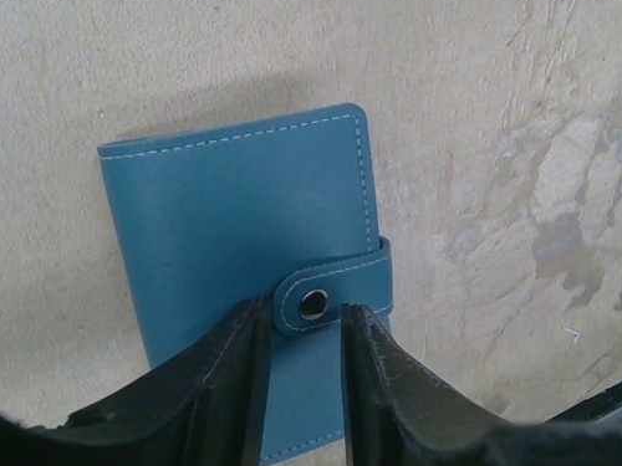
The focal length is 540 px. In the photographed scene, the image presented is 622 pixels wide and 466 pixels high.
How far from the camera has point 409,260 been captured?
195 mm

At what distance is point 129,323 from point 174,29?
90 millimetres

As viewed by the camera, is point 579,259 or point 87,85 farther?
point 579,259

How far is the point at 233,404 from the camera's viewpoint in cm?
9.4

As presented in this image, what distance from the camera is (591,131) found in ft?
0.670

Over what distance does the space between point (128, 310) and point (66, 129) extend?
0.057 meters

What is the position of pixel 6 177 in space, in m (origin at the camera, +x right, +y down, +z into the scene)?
(-0.083, -0.015, 0.148)

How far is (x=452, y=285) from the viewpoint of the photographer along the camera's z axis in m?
0.205

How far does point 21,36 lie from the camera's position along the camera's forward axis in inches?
5.50

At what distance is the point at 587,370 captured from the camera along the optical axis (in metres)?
0.243

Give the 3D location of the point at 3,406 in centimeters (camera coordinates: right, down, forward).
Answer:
(-9.3, 5.3, 16.6)

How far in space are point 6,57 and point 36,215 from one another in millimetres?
43

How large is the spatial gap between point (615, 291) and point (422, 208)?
0.364 ft

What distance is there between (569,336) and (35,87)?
224mm

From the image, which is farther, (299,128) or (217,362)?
(299,128)

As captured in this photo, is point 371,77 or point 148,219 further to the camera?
point 371,77

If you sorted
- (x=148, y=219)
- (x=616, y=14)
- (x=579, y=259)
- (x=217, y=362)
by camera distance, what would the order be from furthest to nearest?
1. (x=579, y=259)
2. (x=616, y=14)
3. (x=148, y=219)
4. (x=217, y=362)

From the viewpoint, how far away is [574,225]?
215 mm

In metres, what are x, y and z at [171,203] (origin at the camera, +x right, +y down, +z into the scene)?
(-0.035, -0.008, 0.137)

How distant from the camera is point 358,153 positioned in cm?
14.9

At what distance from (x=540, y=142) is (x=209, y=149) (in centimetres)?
12.9

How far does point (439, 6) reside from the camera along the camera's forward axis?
0.561 ft

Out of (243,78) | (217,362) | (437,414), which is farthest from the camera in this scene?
(243,78)
